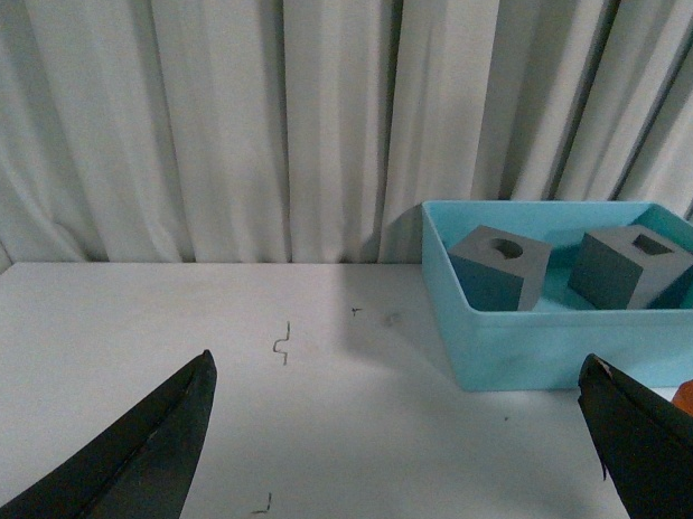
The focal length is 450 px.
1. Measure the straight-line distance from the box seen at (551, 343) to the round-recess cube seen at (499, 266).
Around 4.1 inches, point to point.
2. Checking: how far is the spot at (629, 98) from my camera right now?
Roughly 20.2 inches.
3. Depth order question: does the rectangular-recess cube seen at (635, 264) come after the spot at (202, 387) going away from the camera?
yes
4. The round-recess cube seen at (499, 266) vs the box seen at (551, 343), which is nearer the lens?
The nearer one is the box.
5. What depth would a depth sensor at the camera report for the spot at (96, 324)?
Roughly 20.5 inches from the viewpoint.
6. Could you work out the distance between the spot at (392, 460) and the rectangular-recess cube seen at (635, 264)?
Just about 13.3 inches.
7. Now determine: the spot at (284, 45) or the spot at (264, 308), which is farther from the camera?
The more distant is the spot at (264, 308).
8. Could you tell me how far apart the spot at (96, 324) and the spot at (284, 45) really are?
approx 15.1 inches
